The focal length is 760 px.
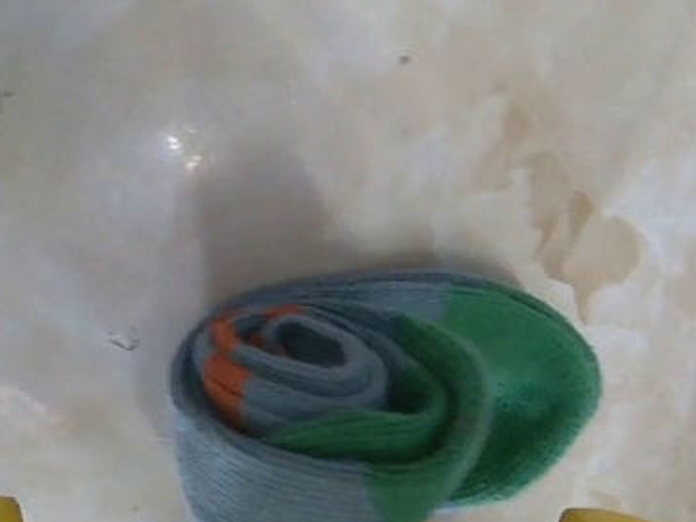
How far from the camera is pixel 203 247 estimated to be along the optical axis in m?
0.159

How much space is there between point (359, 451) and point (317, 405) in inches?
0.44

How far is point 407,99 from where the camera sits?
16.5 cm

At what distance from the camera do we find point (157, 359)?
166 mm

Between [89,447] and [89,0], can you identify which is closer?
[89,0]

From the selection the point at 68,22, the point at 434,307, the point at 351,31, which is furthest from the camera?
the point at 434,307

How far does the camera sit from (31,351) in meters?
0.152

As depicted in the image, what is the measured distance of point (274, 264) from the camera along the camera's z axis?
0.169 meters

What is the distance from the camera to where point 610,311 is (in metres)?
0.230

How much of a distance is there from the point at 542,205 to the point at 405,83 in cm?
5.6

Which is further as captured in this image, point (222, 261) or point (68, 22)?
point (222, 261)

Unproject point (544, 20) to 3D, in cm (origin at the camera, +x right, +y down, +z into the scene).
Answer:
(4.3, -5.3, 17.1)

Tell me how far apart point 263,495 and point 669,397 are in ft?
0.600

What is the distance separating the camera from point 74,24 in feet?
0.417

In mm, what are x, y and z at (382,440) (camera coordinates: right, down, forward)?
(6, 32, 138)

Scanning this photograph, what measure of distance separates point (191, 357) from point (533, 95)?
0.098m

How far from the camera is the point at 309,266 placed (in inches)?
6.83

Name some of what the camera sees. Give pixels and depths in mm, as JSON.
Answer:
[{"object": "blue-grey sock", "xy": [344, 403], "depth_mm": 138}]
